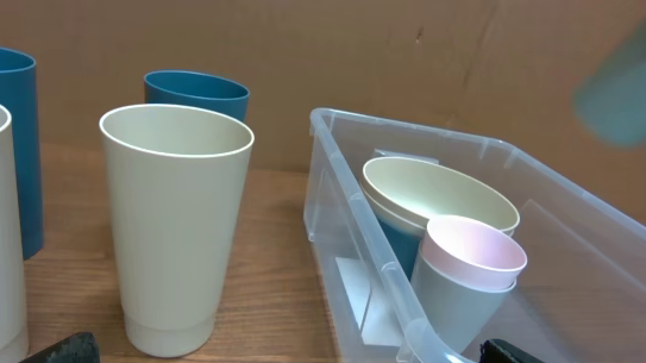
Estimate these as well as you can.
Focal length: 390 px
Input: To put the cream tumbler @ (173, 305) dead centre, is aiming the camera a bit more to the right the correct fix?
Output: No
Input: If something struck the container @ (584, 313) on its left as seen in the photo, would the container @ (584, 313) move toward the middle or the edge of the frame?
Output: The edge
